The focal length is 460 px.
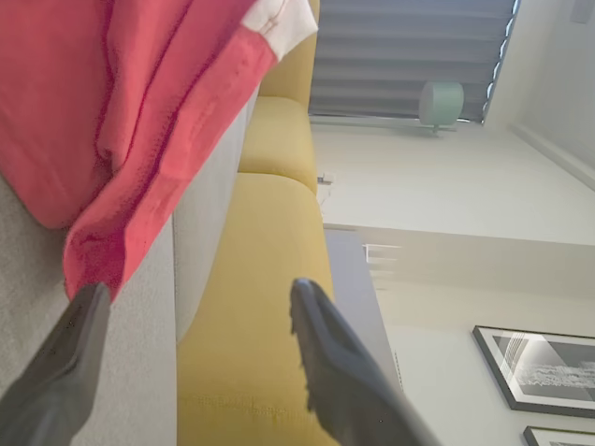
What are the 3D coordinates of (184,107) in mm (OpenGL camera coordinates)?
(-39, 41, -159)

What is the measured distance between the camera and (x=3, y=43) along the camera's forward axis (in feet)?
0.354

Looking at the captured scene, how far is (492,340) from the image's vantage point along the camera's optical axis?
1.957 m

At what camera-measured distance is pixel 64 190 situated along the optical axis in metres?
0.152

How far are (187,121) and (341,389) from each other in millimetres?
117

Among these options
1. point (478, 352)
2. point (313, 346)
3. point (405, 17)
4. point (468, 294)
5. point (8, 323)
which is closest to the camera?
point (313, 346)

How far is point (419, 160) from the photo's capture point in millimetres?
3087

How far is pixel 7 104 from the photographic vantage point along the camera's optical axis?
123 mm

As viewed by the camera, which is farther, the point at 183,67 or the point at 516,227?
the point at 516,227

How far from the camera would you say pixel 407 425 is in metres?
0.071

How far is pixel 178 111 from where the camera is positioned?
0.158 m

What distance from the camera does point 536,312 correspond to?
2227mm

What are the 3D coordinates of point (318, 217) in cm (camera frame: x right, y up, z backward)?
(6.6, 1.8, -160.7)

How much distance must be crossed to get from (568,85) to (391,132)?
1.137 m

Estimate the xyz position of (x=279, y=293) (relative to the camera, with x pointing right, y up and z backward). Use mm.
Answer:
(-44, -167, -1098)

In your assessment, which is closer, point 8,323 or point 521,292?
point 8,323

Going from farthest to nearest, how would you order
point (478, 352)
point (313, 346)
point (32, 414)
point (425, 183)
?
point (425, 183) → point (478, 352) → point (313, 346) → point (32, 414)

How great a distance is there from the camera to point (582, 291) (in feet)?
7.749

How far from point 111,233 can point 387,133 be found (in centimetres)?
353.2

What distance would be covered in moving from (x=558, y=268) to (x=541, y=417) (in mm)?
858

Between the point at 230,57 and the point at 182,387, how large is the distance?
0.765 m

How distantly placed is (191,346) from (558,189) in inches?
102.06

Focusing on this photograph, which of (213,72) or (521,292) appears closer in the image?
(213,72)
